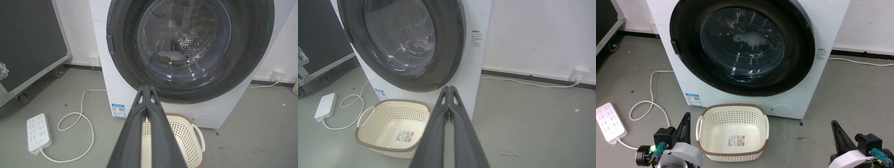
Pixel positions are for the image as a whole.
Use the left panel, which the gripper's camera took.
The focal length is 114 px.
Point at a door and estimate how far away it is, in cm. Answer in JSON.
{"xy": [126, 70], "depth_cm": 43.9}
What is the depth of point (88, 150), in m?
0.54
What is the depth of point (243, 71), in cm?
35.6
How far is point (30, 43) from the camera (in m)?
0.71
